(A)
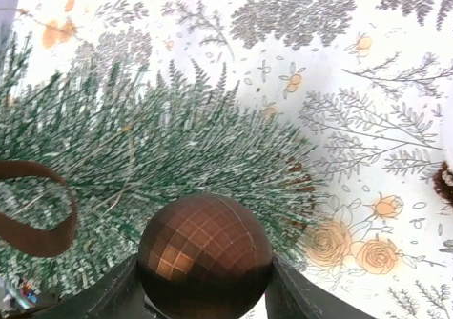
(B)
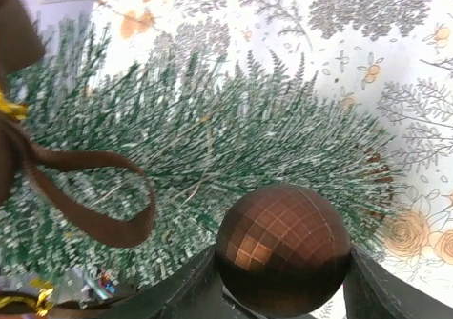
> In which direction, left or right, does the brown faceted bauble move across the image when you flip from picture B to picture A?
Left
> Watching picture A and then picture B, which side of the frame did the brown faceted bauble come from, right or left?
Left
